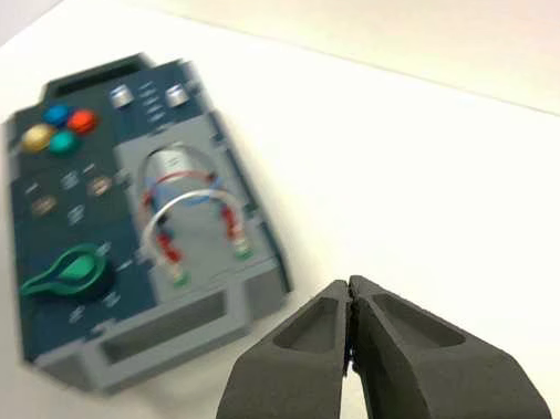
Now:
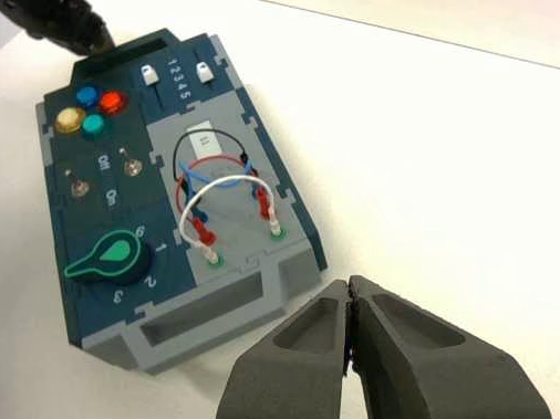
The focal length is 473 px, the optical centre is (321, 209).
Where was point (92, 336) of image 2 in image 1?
[48, 353]
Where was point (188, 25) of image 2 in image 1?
[164, 53]
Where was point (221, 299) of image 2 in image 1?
[184, 317]
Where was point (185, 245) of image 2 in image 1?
[149, 264]
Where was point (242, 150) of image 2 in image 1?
[211, 170]
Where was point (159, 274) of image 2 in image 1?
[120, 293]
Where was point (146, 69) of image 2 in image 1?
[118, 91]
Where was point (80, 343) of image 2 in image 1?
[35, 360]
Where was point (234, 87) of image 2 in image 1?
[205, 111]
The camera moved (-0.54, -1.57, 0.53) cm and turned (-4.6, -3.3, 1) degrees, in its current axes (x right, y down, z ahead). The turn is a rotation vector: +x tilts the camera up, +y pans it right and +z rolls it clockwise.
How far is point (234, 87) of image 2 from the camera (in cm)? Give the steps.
Same point in image 1: (205, 111)
Lens distortion: small
With the camera's turn undone = (205, 111) rotated by (4.6, 3.3, -1) degrees = (229, 74)
Shift in y = 74 − 87 = -13 px
Pixels from centre = 74 − 209 = -135 px
Depth = (focal length × move down − pixels from centre × move ahead) ÷ shift = (473 × (-1.57) − (-135) × 0.53) ÷ (-13) = (-742.61 − (-71.55)) ÷ (-13) = -671.06 ÷ (-13) = 51.6 cm
